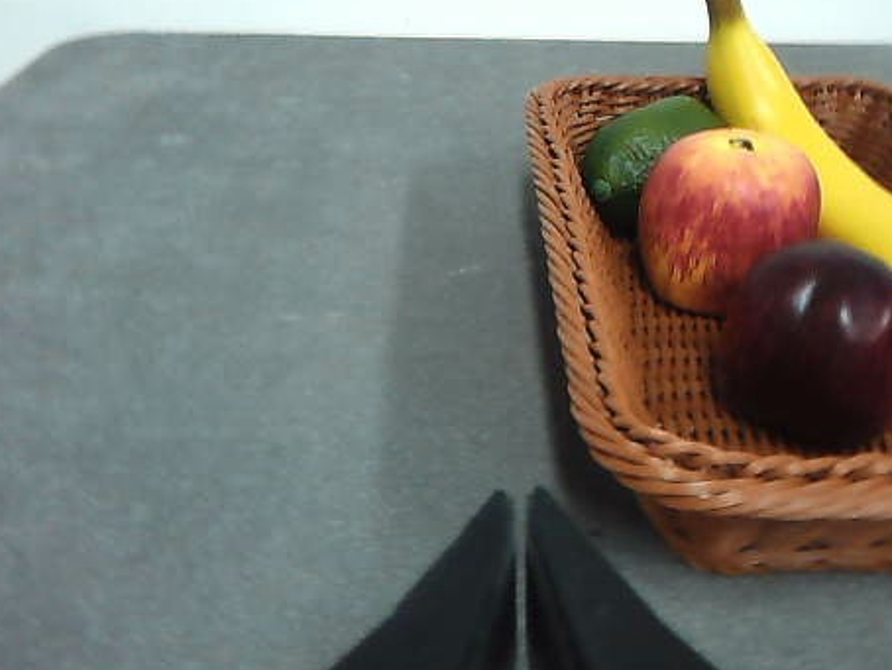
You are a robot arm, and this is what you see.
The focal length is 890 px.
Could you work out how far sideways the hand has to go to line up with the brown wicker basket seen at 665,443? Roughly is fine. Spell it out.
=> three centimetres to the right
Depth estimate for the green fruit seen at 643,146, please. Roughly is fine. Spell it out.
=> thirty-eight centimetres
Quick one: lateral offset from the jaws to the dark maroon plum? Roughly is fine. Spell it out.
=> nine centimetres to the right
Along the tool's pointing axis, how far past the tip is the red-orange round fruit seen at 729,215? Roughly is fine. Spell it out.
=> twenty-one centimetres
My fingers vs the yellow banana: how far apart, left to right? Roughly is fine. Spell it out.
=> thirteen centimetres to the right
